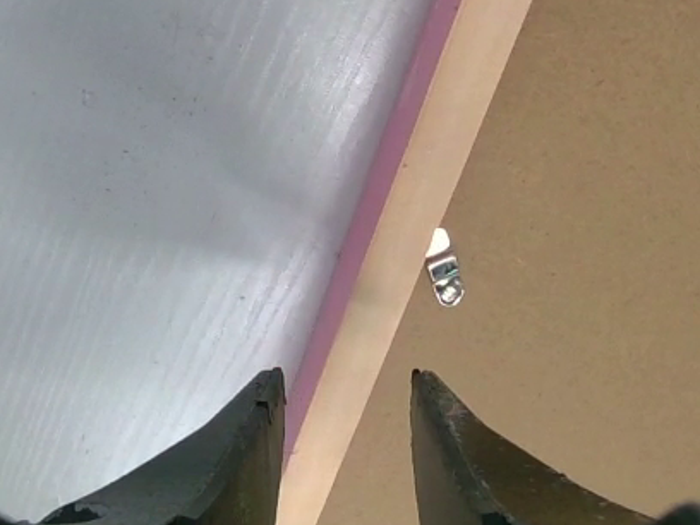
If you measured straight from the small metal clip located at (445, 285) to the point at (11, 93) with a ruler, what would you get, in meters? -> Going straight from the small metal clip located at (445, 285) to the point at (11, 93) covers 0.115 meters.
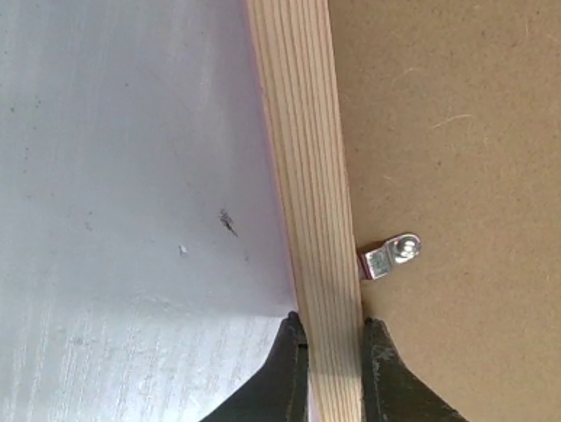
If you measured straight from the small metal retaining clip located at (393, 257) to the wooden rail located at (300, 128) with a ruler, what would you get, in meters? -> Going straight from the small metal retaining clip located at (393, 257) to the wooden rail located at (300, 128) covers 0.042 meters.
